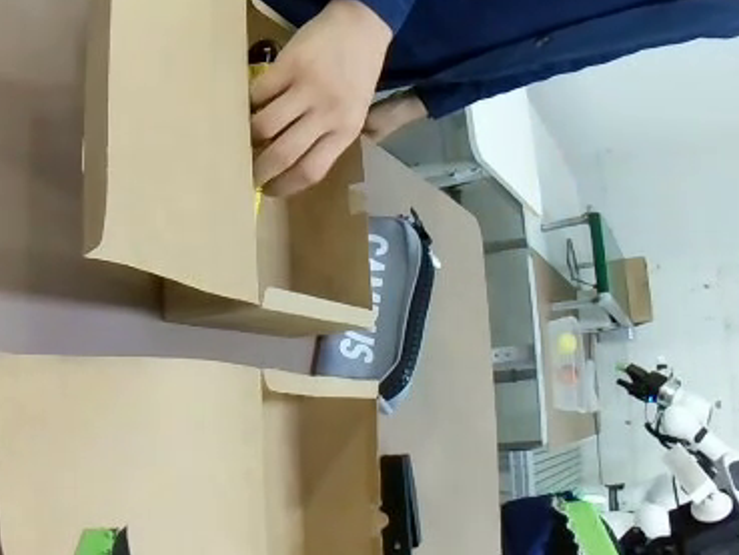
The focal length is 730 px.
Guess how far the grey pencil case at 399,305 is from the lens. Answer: 74.4 cm
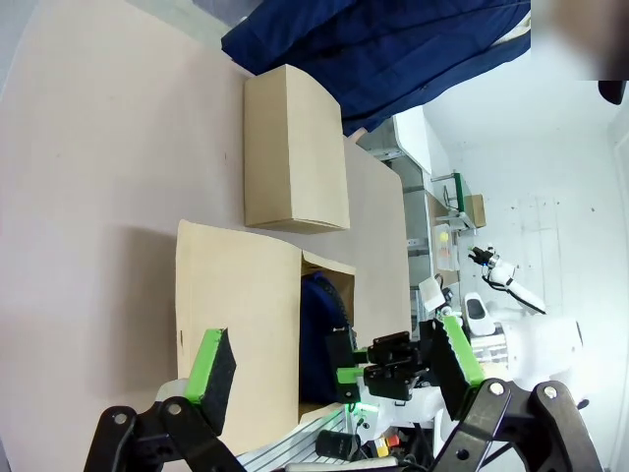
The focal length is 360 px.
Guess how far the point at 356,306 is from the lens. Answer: 82.1 cm
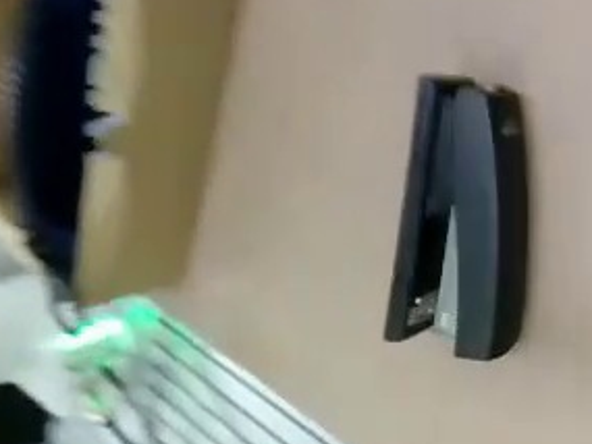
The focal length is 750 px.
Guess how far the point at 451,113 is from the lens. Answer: 30.4 cm
